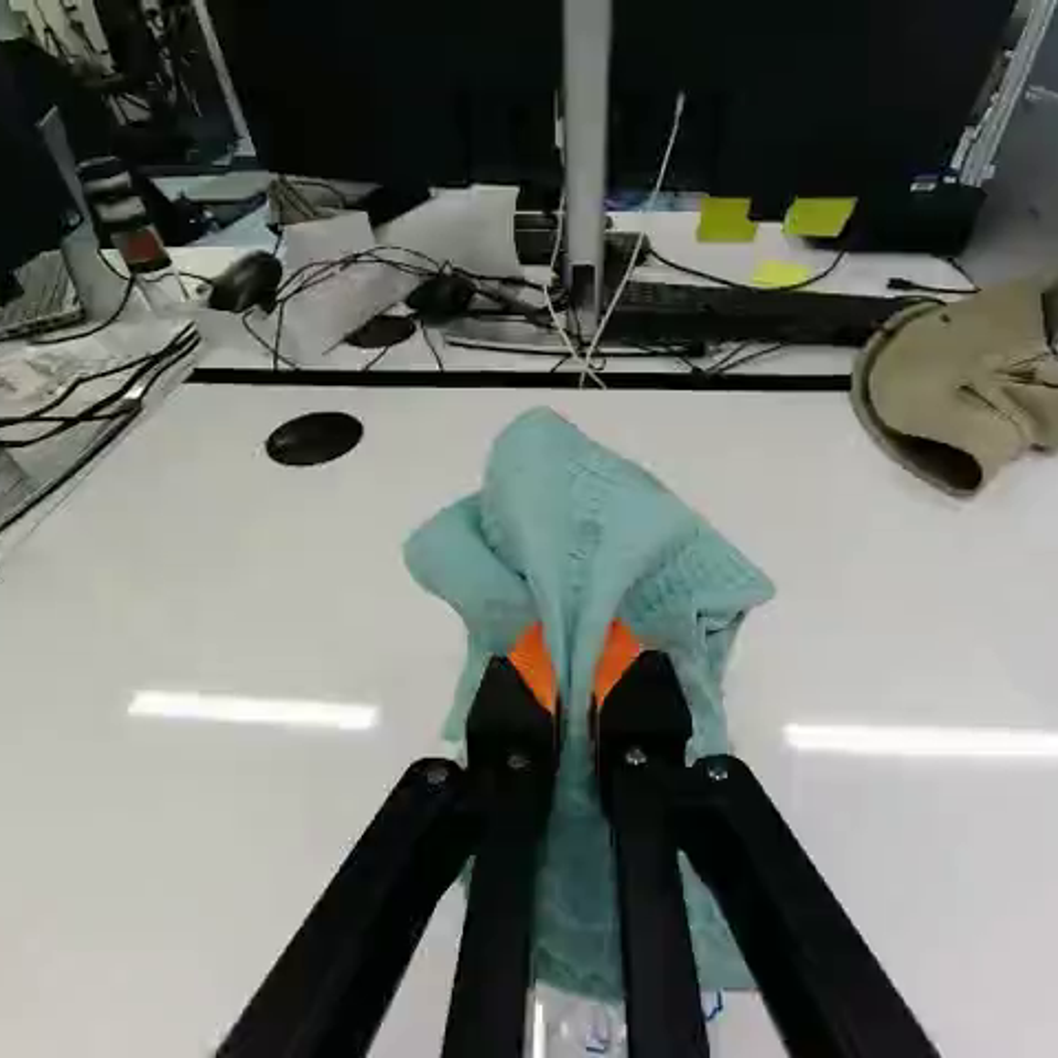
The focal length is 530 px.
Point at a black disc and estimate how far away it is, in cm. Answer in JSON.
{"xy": [314, 439], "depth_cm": 48.0}
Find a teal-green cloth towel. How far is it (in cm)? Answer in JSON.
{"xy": [574, 541], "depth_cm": 19.0}
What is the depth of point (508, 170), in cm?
54.8
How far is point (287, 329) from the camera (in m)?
0.550
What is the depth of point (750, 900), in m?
0.103
